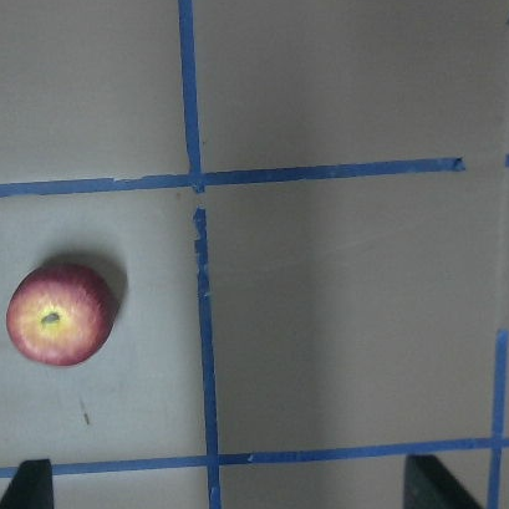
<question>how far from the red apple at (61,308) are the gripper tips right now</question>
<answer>Around 25.9 cm.</answer>
